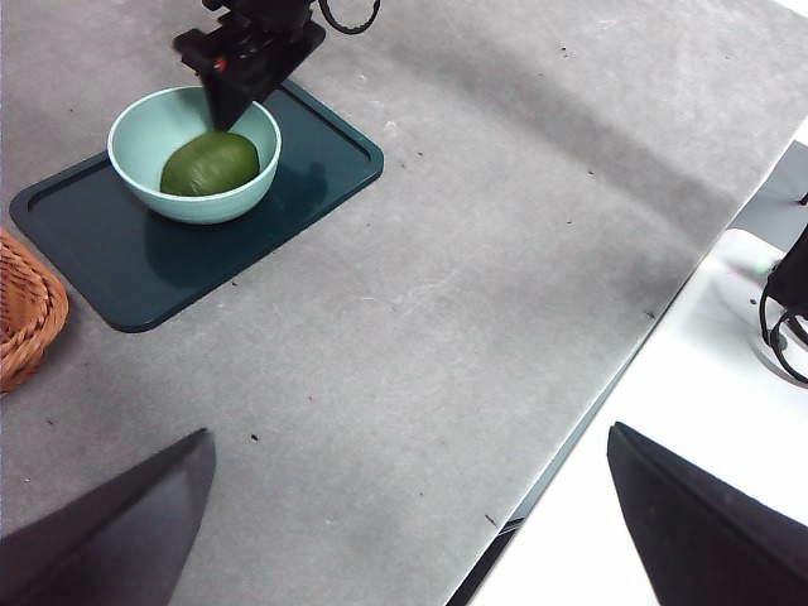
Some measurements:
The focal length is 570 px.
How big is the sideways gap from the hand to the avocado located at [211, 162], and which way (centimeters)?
left 15.0 cm
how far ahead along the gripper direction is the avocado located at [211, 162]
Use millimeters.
330 mm
